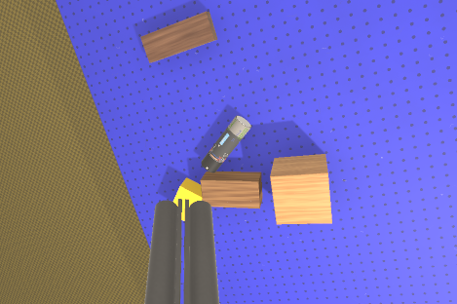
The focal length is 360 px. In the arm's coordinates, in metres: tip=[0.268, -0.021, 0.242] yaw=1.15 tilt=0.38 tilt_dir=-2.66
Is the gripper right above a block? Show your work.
Block: pixel (179, 37)
Spot straight below the gripper: (270, 77)
Offset right in the picture ≈ -0.096 m
Offset up in the picture ≈ 0.037 m
Picture right, in the arm's axes = (cos(yaw), sin(yaw)) = (cos(1.15), sin(1.15)) = (0.408, 0.913)
Picture up, in the arm's axes = (-sin(yaw), cos(yaw)) = (-0.913, 0.408)
Move = offset right × picture right + offset up × picture up = -0.096 × (0.408, 0.913) + 0.037 × (-0.913, 0.408) = (-0.073, -0.073) m
Goal = tip + move = (0.268, -0.021) + (-0.073, -0.073) = (0.195, -0.094) m
Distance to move = √((-0.073)² + (-0.073)²) = 0.103 m
Lined up (within 0.02 m)? 0.103 ≥ 0.02, so no
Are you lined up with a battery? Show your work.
Battery: pixel (226, 143)
Spot straight below the gripper: (270, 77)
Offset right in the picture ≈ -0.039 m
Offset up in the picture ≈ -0.072 m
Picture right, in the arm's axes = (cos(yaw), sin(yaw)) = (cos(1.15), sin(1.15)) = (0.408, 0.913)
Picture up, in the arm's axes = (-sin(yaw), cos(yaw)) = (-0.913, 0.408)
Move = offset right × picture right + offset up × picture up = -0.039 × (0.408, 0.913) + (-0.072) × (-0.913, 0.408) = (0.050, -0.065) m
Goal = tip + move = (0.268, -0.021) + (0.050, -0.065) = (0.318, -0.086) m
Distance to move = √(0.050² + (-0.065)²) = 0.082 m
Lined up (within 0.02 m)? 0.082 ≥ 0.02, so no
